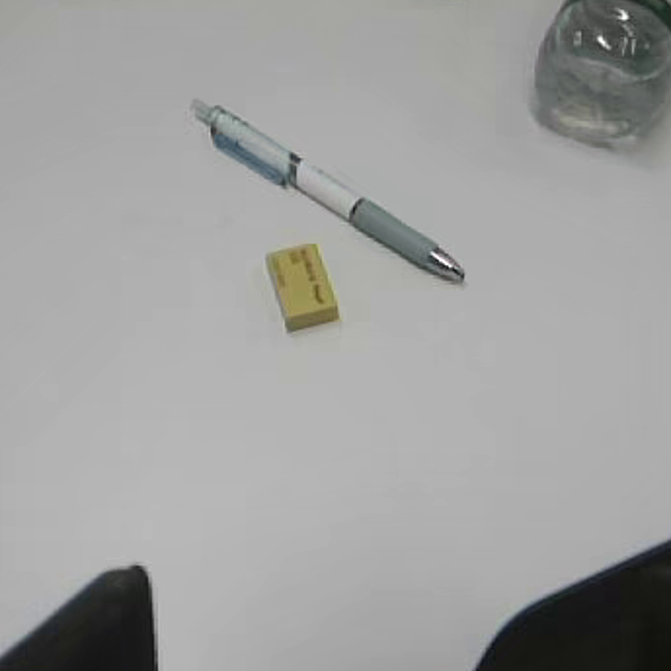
**Does the direction the gripper faces take it within 20 mm of the small yellow eraser seen at (299,277)?
a) No b) Yes**
a) No

**Looking at the image, how far left or right of the fingertips is the bottle?
a) 96 mm to the left b) 96 mm to the right**
b) 96 mm to the right

**Am I supposed to move up or down in my camera frame to point at the bottle?
a) down b) up**
b) up

**Along the line the hand is pointing, how far ahead of the fingertips does the blue-and-grey pen seen at (256,151) lie?
a) 494 mm b) 754 mm c) 323 mm**
c) 323 mm

**Is the bottle still farther away than 400 mm along the line the tool tip is pointing?
a) Yes b) No**
b) No

**What's the left-right and up-down distance between where the gripper is pointing and the blue-and-grey pen seen at (256,151)?
a) 54 mm to the right, 16 mm up b) 54 mm to the left, 16 mm up**
b) 54 mm to the left, 16 mm up

**How far is the small yellow eraser seen at (299,277) beyond where the jaws currently end, along the gripper axis?
a) 270 mm b) 796 mm c) 157 mm d) 464 mm**
a) 270 mm

